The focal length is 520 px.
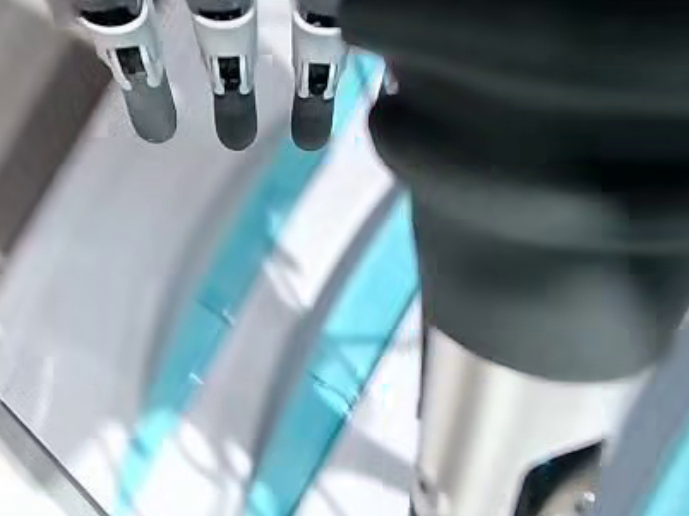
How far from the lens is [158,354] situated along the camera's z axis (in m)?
0.39

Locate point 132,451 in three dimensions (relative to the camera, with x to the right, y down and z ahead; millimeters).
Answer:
(-155, 143, 365)

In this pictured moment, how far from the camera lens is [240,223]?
1.341 ft

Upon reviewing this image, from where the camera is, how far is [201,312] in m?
0.39

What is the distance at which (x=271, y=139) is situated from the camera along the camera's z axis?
0.43 metres

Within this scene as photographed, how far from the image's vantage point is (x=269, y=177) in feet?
1.36

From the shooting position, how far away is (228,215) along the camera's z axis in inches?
16.47

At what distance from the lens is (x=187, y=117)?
19.17 inches

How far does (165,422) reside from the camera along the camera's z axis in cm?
36.4

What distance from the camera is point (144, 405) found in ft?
1.24
